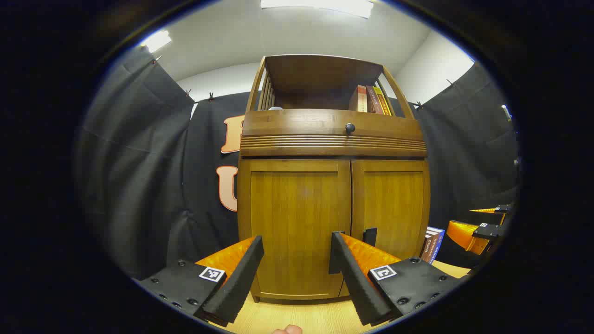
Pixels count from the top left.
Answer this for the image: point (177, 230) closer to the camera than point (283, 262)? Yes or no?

no

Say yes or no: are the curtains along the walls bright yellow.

No

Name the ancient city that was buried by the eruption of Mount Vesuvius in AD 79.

Pompeii

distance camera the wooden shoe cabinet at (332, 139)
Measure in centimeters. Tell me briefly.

Somewhere near 37.3 cm.

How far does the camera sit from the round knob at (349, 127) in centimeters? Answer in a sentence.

The camera is 36.0 cm from the round knob at (349, 127).

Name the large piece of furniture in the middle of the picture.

A wooden cabinet

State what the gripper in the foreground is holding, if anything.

Nothing

